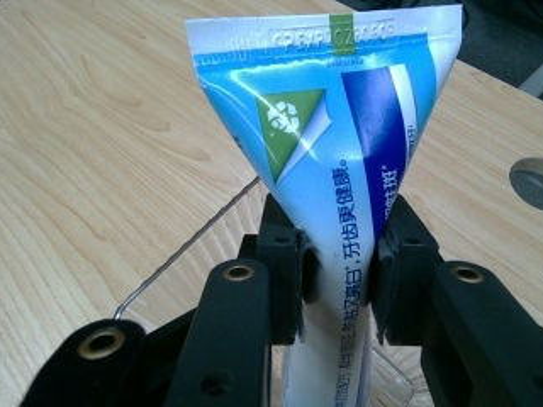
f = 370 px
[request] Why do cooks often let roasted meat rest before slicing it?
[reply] Resting helps the meat keep more of its juices when it is cut.
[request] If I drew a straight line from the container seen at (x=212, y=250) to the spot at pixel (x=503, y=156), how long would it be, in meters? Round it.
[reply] 0.25 meters
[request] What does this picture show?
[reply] My black gripper is holding a blue-and-white tube, which looks like toothpaste, above a light wooden table.
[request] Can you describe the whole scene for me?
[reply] A blue-and-white tube with Chinese writing and a green recycling-style logo is squeezed between my two black gripper fingers, with its flat crimped end pointing up. Behind and below it is a clear plastic container on a light wood-grain tabletop. A dark floor shows past the table's edge at the top right, and there is a round grey fitting on the table at the right.
